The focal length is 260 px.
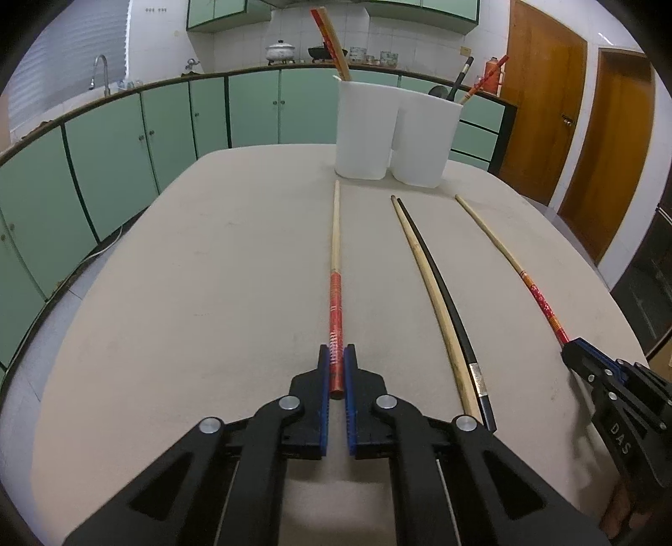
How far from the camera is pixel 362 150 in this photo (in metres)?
0.275

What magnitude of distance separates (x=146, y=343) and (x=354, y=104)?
29.2cm

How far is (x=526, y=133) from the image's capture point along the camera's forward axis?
155.7cm

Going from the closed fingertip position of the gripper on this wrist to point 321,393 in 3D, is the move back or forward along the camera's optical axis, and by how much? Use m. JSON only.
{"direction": "back", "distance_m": 0.040}

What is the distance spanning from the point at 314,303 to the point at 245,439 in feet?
0.332

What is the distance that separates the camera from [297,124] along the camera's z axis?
1.624 metres

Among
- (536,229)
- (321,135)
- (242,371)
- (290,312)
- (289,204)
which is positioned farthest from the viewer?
(321,135)

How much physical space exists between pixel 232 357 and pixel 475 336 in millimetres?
145

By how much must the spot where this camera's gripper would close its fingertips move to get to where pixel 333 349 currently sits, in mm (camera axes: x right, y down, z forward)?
(-1, -2, 0)

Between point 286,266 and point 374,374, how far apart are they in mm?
106

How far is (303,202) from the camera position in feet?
0.814

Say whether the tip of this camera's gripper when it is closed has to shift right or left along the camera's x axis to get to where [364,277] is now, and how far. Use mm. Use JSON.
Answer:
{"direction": "right", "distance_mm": 20}

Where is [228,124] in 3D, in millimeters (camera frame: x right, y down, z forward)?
(-879, -1327, 1675)

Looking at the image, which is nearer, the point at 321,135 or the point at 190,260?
the point at 190,260

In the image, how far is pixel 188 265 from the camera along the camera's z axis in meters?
0.174

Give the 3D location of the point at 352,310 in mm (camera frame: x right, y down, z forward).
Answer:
(10, 14, 155)

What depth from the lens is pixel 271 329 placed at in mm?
141

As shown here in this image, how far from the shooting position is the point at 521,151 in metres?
1.698

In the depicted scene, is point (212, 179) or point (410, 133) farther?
point (212, 179)

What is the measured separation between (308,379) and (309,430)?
2.9 centimetres

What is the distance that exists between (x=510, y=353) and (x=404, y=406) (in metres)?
0.108

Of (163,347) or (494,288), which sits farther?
(494,288)

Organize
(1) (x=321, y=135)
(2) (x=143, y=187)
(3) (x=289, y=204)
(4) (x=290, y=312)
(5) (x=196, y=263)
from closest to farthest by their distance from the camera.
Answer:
(4) (x=290, y=312)
(5) (x=196, y=263)
(3) (x=289, y=204)
(2) (x=143, y=187)
(1) (x=321, y=135)

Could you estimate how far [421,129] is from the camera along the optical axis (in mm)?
252

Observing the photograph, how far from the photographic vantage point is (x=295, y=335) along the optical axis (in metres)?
0.139

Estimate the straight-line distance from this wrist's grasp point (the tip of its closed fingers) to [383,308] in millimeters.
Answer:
45

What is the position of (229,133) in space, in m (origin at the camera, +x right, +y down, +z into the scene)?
(-0.888, -1.267, 1.740)
